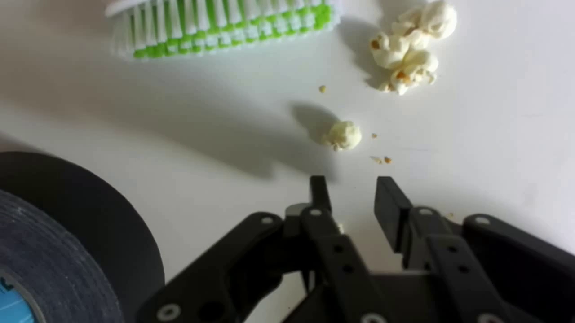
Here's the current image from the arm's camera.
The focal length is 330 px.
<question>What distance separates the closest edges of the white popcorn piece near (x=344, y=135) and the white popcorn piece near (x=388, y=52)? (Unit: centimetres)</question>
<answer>3</answer>
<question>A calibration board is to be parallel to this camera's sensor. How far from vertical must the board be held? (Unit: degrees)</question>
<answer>77</answer>
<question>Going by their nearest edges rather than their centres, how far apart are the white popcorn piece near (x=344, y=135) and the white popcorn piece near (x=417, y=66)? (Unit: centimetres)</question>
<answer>2</answer>
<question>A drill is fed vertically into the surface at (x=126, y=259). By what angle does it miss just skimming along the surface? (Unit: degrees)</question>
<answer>2</answer>
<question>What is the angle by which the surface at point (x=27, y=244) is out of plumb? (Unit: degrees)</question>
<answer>88</answer>
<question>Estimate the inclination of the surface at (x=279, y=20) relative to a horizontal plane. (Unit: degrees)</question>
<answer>77</answer>
